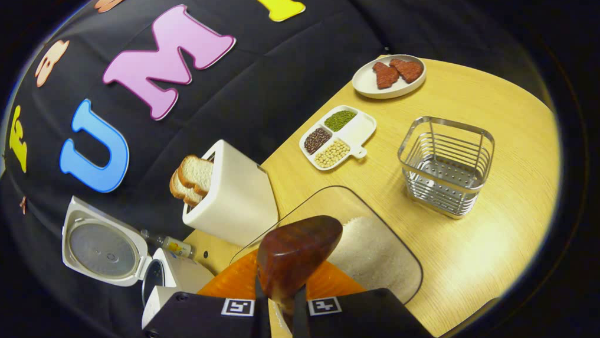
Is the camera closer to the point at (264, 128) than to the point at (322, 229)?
No.
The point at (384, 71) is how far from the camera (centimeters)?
39.0 cm.
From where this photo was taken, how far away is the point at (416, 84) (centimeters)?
30.2 cm.
